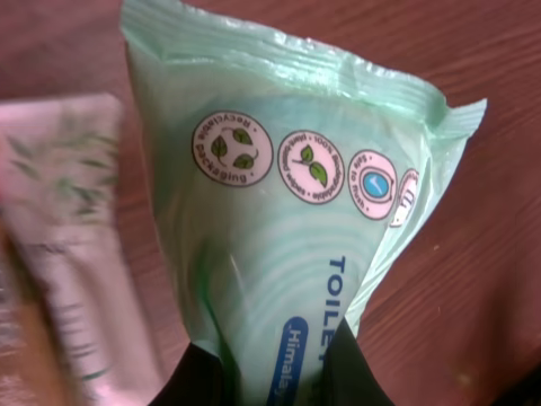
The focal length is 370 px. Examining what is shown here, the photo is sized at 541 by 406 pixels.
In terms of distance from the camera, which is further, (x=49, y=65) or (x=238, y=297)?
(x=49, y=65)

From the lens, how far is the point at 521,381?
41.1cm

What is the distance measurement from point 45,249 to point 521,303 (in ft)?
1.47

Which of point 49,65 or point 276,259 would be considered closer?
point 276,259

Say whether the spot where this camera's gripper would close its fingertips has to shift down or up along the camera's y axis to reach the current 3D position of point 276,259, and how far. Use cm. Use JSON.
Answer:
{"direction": "up", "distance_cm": 2.3}

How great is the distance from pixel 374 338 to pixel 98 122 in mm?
273

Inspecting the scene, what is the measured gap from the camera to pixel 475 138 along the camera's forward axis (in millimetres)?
324

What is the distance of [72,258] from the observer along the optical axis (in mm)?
173

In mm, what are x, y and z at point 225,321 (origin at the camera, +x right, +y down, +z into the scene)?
(-8, 21, 63)

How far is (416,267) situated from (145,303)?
227 mm

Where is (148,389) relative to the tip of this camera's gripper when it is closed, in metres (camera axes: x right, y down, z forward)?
(-0.063, 0.066, 0.098)

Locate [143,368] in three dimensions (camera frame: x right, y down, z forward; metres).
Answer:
(-0.067, 0.087, 0.191)

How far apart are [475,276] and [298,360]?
0.35m

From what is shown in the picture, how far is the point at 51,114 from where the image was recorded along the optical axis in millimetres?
167

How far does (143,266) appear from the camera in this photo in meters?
0.23

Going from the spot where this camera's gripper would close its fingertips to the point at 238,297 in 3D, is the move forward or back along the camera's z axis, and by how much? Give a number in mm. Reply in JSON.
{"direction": "back", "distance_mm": 30}

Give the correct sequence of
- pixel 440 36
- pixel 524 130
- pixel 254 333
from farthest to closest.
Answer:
pixel 524 130, pixel 440 36, pixel 254 333

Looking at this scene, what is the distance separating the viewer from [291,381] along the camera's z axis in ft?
0.20

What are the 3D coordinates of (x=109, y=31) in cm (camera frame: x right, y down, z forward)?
(-8.7, -9.4, 19.7)

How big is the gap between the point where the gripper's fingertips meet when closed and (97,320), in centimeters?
11.7

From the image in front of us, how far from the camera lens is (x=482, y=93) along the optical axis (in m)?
0.32

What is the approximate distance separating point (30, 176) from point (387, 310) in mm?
281

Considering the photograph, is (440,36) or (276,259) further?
(440,36)

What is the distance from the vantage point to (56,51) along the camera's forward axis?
18.8 cm

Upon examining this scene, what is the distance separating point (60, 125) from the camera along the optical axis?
168mm

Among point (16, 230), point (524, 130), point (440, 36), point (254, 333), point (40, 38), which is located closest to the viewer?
point (254, 333)

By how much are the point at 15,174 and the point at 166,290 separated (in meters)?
0.11
